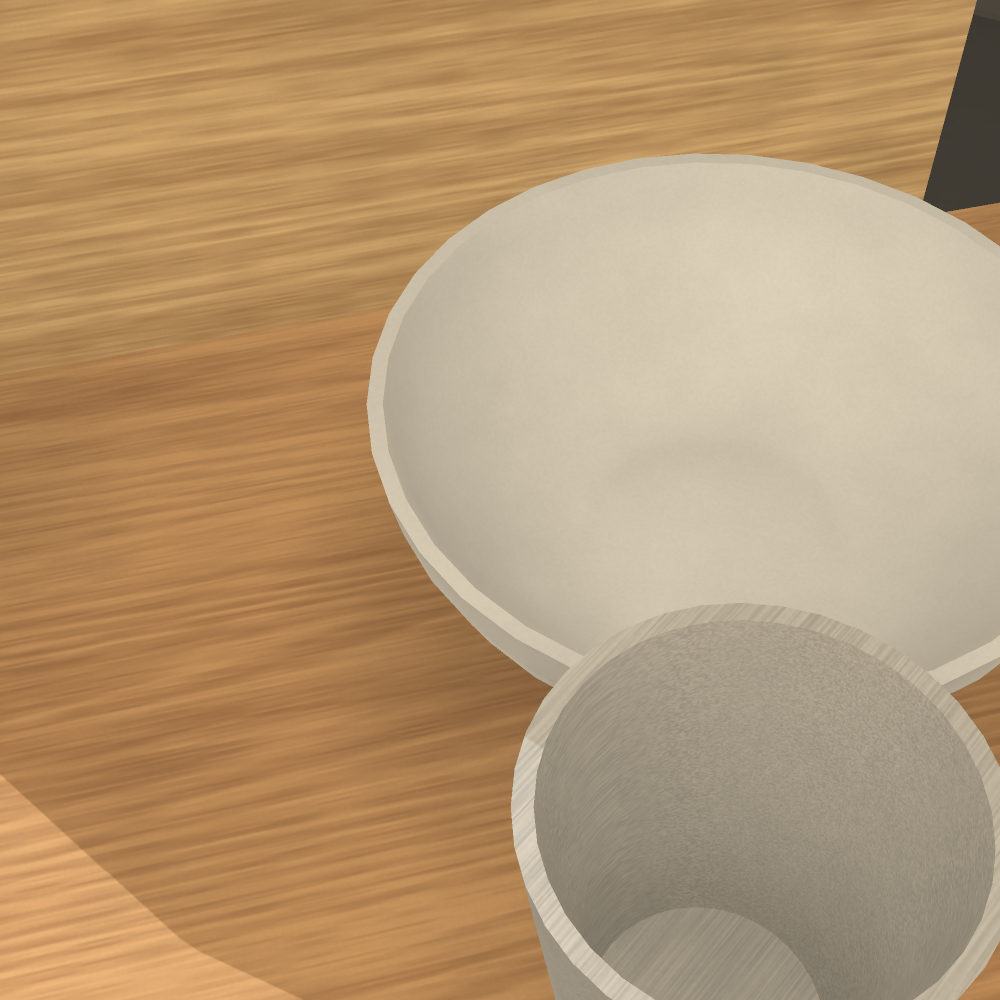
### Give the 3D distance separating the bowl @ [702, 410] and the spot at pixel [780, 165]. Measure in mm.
~55 millimetres.

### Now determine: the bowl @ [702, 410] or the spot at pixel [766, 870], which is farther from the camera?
The bowl @ [702, 410].

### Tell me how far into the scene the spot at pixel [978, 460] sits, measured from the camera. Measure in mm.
~320 millimetres.

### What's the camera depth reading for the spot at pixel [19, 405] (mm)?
~356 millimetres.

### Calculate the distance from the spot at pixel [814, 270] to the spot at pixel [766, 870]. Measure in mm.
~140 millimetres.

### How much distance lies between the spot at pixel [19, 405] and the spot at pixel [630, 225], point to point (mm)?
~144 millimetres.

